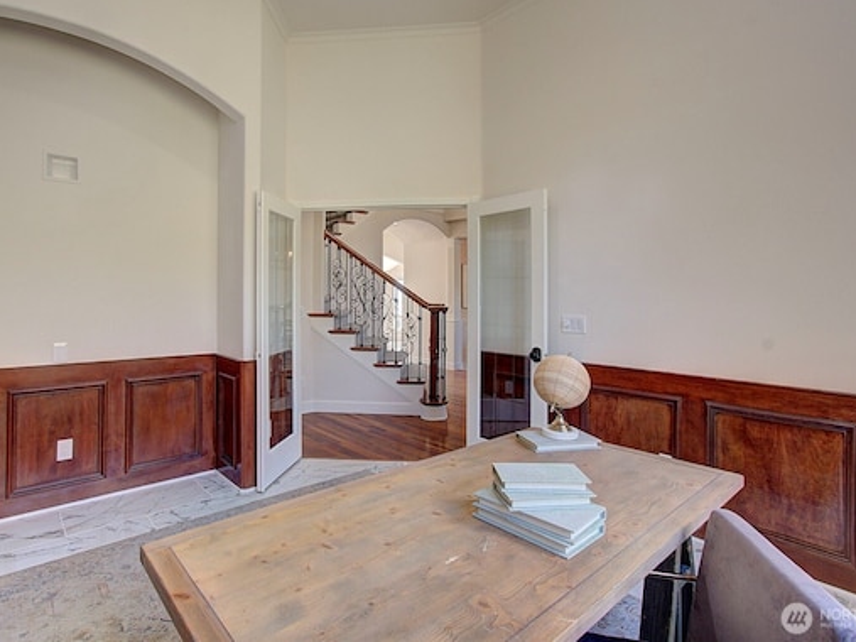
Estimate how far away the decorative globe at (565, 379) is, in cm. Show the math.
Edge pixels: (532, 382), (591, 382)
True size ≈ 22.0 cm
Size in the image = 591 - 532 = 59 px
Focal length ≈ 470 px
Distance from the camera = focal length × true size / size in the image = 470 × 22.0 / 59 = 175.3 cm
